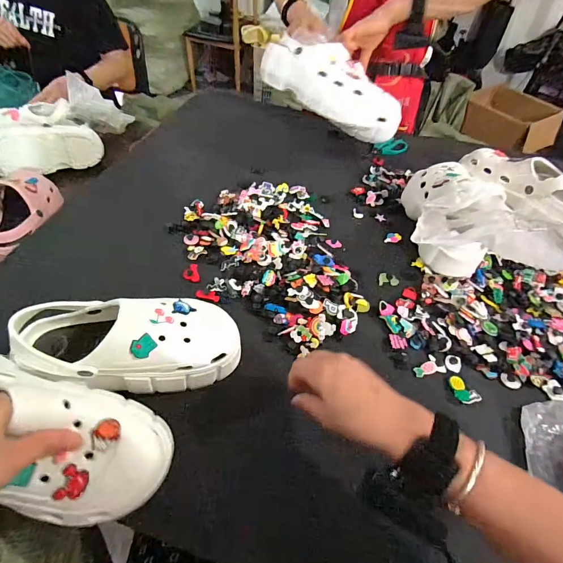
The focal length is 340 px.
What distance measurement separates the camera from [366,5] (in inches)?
29.23

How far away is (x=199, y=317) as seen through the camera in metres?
0.414

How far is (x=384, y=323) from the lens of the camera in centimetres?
50.7

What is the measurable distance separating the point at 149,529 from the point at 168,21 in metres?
2.706

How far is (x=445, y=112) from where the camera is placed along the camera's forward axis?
2.098m

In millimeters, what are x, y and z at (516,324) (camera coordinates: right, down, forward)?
(359, 66, 515)

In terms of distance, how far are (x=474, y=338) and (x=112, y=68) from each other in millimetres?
1393

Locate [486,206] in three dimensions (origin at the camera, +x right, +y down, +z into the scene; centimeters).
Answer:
(30.8, -11.3, 50.6)

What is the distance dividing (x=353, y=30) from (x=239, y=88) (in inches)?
82.77

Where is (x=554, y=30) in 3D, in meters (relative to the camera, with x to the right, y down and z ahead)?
(1.628, -1.496, 2.014)

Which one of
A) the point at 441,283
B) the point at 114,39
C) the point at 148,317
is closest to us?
the point at 148,317

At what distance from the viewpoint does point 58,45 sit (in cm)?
109.5

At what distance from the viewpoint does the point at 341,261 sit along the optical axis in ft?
1.942

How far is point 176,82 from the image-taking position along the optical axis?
7.906 feet

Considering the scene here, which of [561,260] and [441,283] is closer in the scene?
[561,260]

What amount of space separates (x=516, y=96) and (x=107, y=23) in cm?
223.0

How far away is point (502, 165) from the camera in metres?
0.648

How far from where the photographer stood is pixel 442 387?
1.474 feet

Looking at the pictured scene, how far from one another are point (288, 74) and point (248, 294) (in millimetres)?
440

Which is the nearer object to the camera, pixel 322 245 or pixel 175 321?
pixel 175 321

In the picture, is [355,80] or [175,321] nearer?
[175,321]

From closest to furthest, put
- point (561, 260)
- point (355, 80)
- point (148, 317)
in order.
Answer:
point (148, 317) < point (561, 260) < point (355, 80)

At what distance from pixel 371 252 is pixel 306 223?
132mm
